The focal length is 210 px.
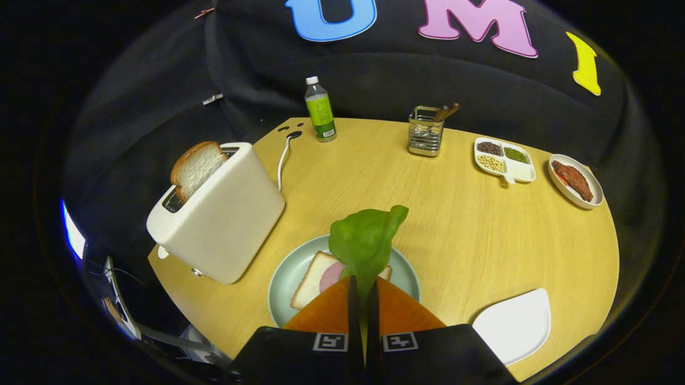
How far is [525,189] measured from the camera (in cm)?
30.5

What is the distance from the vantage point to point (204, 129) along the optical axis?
2.357 feet

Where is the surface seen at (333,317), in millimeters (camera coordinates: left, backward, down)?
(7, -87, 73)

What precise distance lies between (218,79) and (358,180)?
86.9 cm

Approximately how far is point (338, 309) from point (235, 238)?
225 mm

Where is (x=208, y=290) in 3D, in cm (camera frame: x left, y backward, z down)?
(24.4, -26.6, 19.1)

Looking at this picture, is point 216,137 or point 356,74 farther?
point 216,137

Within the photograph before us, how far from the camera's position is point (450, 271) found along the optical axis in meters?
0.23

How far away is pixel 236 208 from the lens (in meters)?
0.26

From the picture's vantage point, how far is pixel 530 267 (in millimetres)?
192

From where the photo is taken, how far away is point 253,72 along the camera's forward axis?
0.68 m

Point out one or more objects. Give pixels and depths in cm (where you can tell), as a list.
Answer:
- green-labelled bottle (319, 110): 49.8 cm
- white tray (517, 325)
- white toaster (222, 215): 23.8 cm
- pale green plate (285, 278): 25.0 cm
- wooden table (473, 240): 26.1 cm
- metal utensil holder (426, 131): 41.2 cm

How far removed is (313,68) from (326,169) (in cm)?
46.6

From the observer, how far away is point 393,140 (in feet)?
1.72

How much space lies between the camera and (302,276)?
257 millimetres

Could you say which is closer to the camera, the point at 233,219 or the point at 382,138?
the point at 233,219

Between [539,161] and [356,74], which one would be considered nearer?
[539,161]

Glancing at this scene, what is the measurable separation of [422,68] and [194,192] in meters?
0.63
